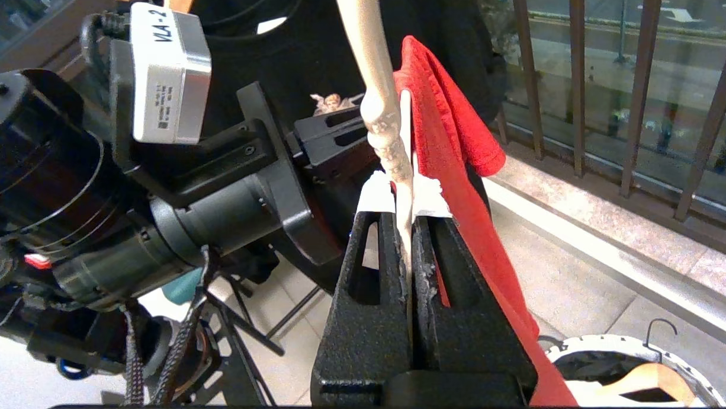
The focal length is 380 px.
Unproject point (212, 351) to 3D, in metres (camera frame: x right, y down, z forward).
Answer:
(-0.216, 0.211, 0.554)

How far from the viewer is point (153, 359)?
0.499 m

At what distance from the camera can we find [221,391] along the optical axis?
1.750ft

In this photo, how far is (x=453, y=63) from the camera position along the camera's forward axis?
0.580m

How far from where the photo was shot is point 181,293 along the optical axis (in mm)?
1196

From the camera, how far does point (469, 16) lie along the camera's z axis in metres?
0.548

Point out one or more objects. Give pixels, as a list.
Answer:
- laundry basket (632, 348)

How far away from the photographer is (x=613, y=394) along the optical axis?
0.777 meters

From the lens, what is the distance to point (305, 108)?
530mm

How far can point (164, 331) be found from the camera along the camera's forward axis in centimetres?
52.1
